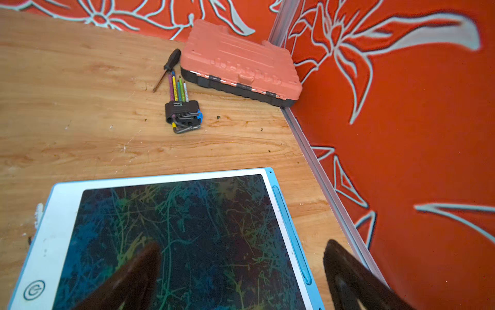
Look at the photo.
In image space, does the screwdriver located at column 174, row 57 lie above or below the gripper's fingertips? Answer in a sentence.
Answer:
The screwdriver located at column 174, row 57 appears above the gripper's fingertips in the picture.
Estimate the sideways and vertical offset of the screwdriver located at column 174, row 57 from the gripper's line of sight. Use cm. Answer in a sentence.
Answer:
You point straight at the screwdriver after moving 15.6 cm left and 9.2 cm up.
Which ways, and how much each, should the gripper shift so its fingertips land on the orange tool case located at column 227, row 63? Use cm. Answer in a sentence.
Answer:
In gripper coordinates, the offset from the fingertips to the orange tool case is 3.5 cm left, 8.0 cm up and 32.4 cm forward.
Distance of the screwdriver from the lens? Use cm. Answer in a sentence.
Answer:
From the viewpoint of this photo, the screwdriver is 38.3 cm away.
